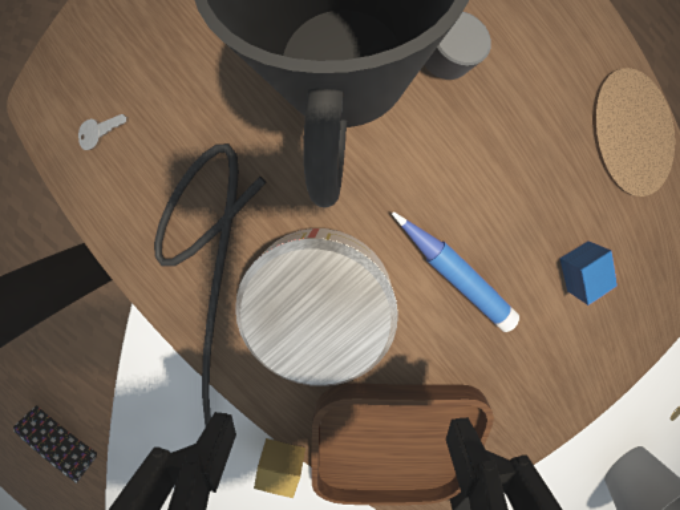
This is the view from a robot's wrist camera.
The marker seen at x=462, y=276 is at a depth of 18 centimetres.
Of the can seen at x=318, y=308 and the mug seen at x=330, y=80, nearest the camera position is the mug.
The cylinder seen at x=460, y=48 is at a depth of 13 centimetres.
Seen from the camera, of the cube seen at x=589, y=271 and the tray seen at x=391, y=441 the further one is the tray.
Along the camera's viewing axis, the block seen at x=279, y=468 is 21 centimetres out.
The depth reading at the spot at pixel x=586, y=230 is 18 centimetres.
